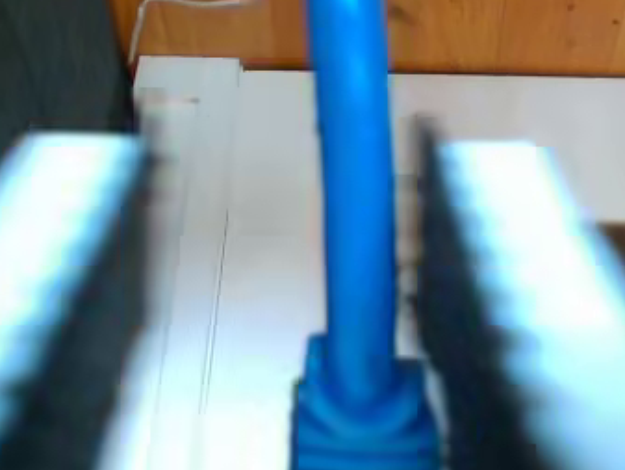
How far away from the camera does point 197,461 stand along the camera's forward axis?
5.451 feet

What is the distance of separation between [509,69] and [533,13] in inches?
5.98

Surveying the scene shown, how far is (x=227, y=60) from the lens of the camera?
2028mm

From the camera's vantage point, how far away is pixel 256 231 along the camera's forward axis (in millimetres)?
1851

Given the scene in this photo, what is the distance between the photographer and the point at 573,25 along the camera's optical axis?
1.921 meters

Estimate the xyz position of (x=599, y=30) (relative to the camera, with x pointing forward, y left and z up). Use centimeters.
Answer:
(193.3, -49.5, 35.1)

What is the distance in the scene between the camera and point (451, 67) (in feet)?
6.667

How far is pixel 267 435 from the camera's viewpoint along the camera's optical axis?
1.673 meters

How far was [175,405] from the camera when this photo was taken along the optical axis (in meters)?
1.700

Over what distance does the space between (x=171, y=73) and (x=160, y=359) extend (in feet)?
1.811

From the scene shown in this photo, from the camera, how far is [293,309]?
1775mm

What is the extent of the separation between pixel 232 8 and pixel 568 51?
59.4cm

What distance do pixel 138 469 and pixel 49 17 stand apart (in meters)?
0.655

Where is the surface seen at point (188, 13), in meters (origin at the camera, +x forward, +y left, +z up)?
(1.935, 0.215, 0.381)

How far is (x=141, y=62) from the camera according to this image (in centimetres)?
202.6

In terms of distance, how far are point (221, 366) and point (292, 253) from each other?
222 millimetres

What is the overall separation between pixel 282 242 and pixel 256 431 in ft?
1.054

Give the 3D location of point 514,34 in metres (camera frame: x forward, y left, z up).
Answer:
(1.944, -0.350, 0.347)
